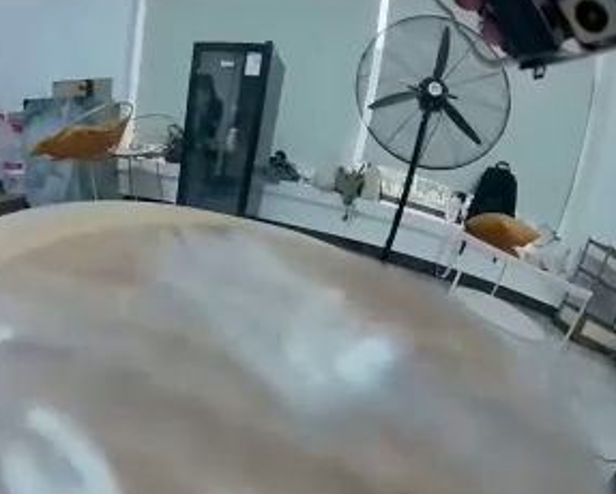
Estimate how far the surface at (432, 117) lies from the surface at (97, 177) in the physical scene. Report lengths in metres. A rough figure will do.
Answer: roughly 2.2 m
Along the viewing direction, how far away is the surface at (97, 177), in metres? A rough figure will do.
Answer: roughly 2.1 m
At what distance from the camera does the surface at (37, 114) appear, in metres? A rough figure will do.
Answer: roughly 1.7 m
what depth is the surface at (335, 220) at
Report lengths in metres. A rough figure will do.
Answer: roughly 2.5 m
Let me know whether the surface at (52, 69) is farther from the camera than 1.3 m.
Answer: yes
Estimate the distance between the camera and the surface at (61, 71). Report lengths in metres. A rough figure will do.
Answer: roughly 2.1 m
